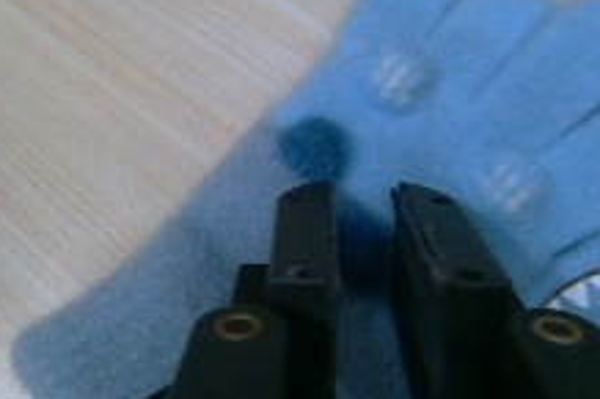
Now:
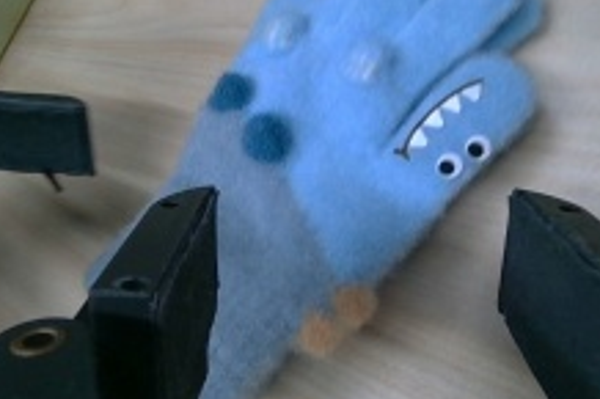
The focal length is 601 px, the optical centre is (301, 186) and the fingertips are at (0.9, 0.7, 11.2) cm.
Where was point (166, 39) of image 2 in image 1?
out of view
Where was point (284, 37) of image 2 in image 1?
[407, 90]
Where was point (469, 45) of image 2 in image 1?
out of view
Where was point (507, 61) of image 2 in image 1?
out of view
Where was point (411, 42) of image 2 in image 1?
[566, 174]
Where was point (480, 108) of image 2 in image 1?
out of view
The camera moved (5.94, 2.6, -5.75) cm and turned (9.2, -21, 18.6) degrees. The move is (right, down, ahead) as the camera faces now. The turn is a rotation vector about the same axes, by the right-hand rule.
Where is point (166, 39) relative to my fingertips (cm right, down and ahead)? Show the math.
Match in image 1: out of view, so can't triangulate
Depth by eye ≈ 23.0 cm
Right of the camera = (x − centre x) × depth ÷ focal length = (166 − 301) × 23.0 ÷ 601 = -5.2 cm
Down from the camera = (y − centre y) × depth ÷ focal length = (39 − 186) × 23.0 ÷ 601 = -5.6 cm
Offset = (right, down, depth) − fingertips = (-5.2, -5.6, 23.0) − (0.9, 0.7, 11.2) = (-6.1, -6.3, 11.8) cm
Between the fingers? no
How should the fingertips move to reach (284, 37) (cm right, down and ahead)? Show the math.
Match in image 1: (407, 90)
Lens distortion: small
Corrected for the turn = (407, 90) rotated by (-9.2, 21, -18.6) degrees = (627, 110)
Shift in x = 627 − 284 = 343 px
Pixels from centre = 627 − 301 = 326 px
Depth = (focal length × move right − pixels from centre × move ahead) ÷ shift = (601 × 5.94 − 326 × (-5.75)) ÷ 343 = (3569.94 − (-1874.5)) ÷ 343 = 5444.44 ÷ 343 = 15.9 cm
Right of the camera = (x − centre x) × depth ÷ focal length = (284 − 301) × 15.9 ÷ 601 = -0.4 cm
Down from the camera = (y − centre y) × depth ÷ focal length = (37 − 186) × 15.9 ÷ 601 = -3.9 cm
Offset = (right, down, depth) − fingertips = (-0.4, -3.9, 15.9) − (0.9, 0.7, 11.2) = (-1.3, -4.6, 4.7) cm
Between the fingers? no
